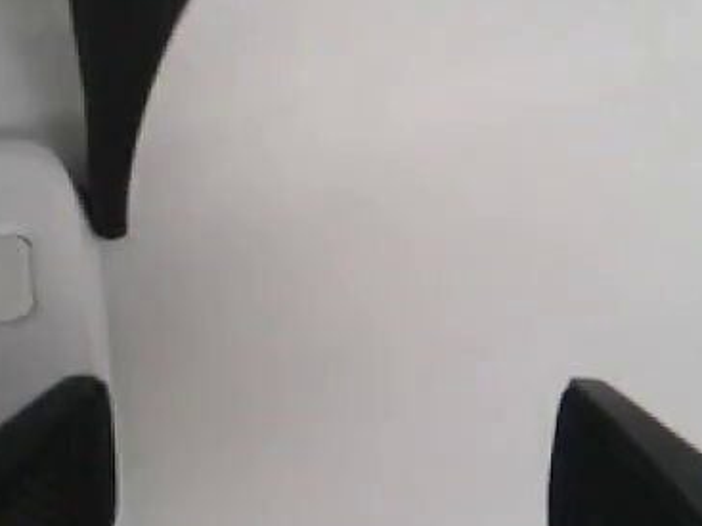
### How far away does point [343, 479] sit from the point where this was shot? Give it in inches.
approx. 8.2 inches

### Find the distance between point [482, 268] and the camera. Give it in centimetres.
approx. 22.3 centimetres

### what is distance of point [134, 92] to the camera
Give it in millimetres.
approx. 182 millimetres

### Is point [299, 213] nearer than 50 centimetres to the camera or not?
yes

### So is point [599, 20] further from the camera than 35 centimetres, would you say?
no

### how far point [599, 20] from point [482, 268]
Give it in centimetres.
approx. 7.4 centimetres

